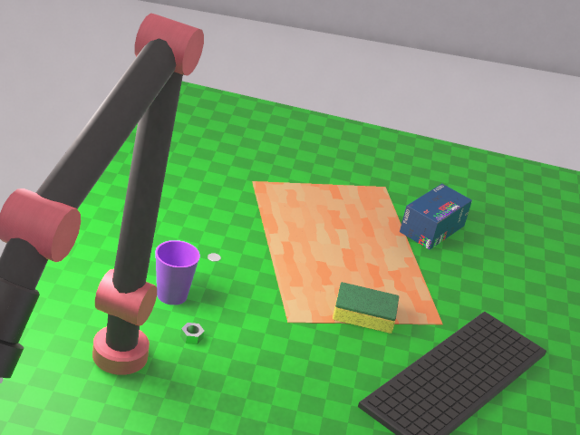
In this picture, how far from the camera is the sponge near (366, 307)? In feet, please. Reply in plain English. That's 6.2 feet.
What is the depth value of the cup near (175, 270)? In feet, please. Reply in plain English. Its depth is about 6.0 feet.
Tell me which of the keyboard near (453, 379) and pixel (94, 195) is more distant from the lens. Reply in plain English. Pixel (94, 195) is farther.
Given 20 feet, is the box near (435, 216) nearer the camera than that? Yes.
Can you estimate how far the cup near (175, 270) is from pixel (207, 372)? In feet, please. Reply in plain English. I get 0.6 feet.
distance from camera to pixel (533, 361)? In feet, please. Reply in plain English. 6.2 feet, roughly.
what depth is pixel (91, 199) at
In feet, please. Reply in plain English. 6.9 feet from the camera.
